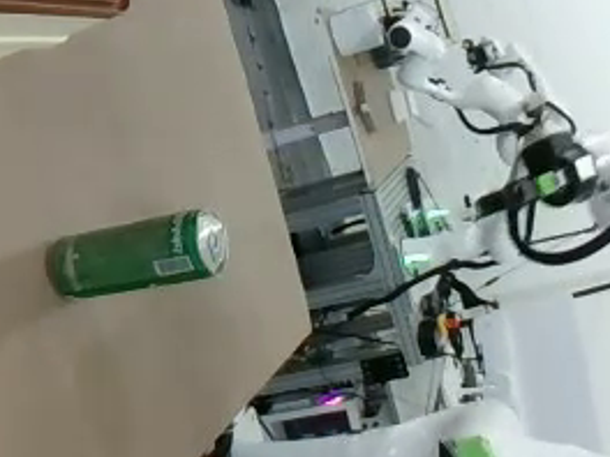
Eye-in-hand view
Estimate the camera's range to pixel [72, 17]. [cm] 35.9 cm
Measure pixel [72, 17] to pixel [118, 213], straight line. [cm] 43.4 cm
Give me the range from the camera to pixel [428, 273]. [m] 2.673 m
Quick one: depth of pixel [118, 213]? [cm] 77.9 cm
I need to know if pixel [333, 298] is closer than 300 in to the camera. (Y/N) Y
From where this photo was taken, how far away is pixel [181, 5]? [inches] 43.3 in
